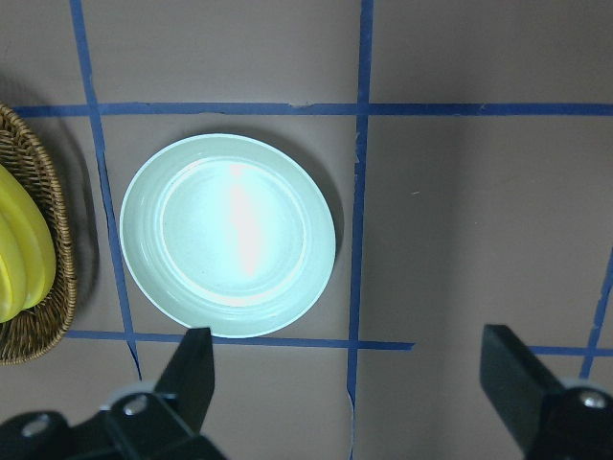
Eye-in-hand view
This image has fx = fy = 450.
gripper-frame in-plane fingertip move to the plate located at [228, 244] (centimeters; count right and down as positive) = -9.9, 3.1
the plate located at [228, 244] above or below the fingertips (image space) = above
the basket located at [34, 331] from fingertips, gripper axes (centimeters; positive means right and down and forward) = -30.3, 12.5, 27.0
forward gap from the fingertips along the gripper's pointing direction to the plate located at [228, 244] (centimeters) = 26.3
